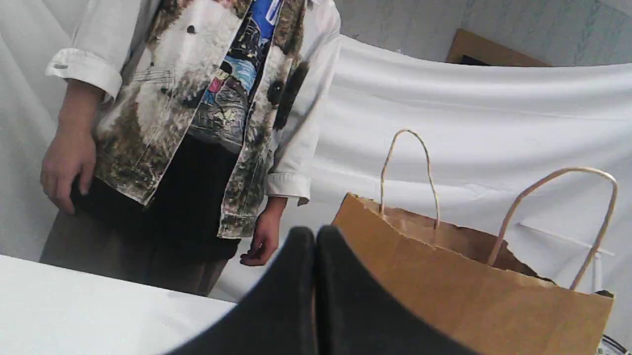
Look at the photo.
**Question:** Taking the point at (596,326) as the reference, how far behind it is the point at (372,108) in depth, in feet? A rough figure will do.
**Answer:** about 3 feet

**Question:** How far would I have to move to get from the point at (596,326) to the point at (588,205) in a straight line, in feet? A rough figure will do.
**Answer:** about 4 feet

**Question:** In this image, which is closer: the point at (588,205) or the point at (474,242)?
**Answer:** the point at (474,242)

